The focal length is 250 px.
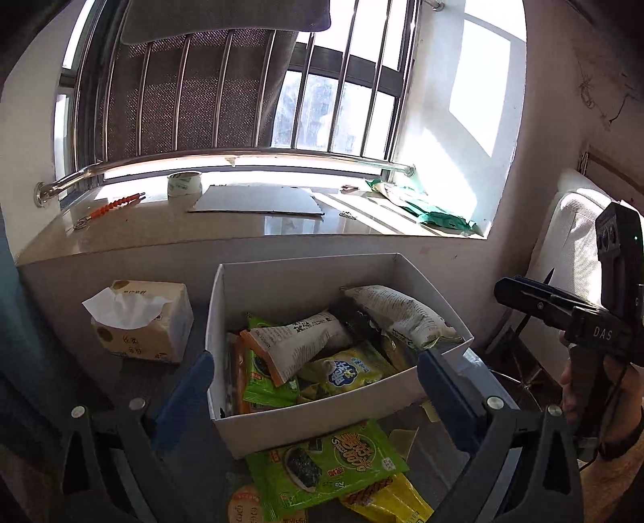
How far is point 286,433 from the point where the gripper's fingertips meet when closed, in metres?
0.119

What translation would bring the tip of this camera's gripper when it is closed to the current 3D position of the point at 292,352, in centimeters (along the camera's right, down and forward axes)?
(-2.8, 4.9, 14.5)

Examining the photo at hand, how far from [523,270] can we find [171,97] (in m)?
1.541

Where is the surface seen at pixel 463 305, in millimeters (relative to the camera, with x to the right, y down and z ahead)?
(523, 94, 777)

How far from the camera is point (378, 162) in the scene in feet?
2.728

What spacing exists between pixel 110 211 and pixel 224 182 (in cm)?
33.8

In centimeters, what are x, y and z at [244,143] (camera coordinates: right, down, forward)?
(-22.8, -42.2, 66.7)

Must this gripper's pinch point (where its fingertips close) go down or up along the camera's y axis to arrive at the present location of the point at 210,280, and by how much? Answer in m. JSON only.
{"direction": "up", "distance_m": 0.032}

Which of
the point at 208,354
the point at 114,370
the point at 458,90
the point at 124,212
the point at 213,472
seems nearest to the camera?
the point at 208,354

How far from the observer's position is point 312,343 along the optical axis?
300 mm

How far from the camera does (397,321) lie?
30.0 centimetres

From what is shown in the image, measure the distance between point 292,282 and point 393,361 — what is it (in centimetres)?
17.7

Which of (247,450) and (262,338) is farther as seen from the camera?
(262,338)

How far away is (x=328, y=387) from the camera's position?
0.275 m

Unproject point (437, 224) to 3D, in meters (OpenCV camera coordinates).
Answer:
(0.321, -0.146, 0.597)

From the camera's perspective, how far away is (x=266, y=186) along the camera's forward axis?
0.633 metres

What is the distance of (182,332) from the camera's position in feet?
0.997

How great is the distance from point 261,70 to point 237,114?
0.160 meters

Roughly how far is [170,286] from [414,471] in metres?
0.400

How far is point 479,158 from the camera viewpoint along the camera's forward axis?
58.0cm

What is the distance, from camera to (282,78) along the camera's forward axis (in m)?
0.571

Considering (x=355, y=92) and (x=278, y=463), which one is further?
(x=355, y=92)

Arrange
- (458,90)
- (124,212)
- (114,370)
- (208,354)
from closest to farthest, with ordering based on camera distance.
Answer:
(208,354), (114,370), (124,212), (458,90)

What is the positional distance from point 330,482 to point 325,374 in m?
0.136

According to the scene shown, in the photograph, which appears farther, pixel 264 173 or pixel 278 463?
pixel 264 173

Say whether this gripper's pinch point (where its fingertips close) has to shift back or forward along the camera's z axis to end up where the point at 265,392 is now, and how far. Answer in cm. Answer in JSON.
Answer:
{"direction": "forward", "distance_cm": 11.7}

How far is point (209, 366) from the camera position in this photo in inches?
3.98
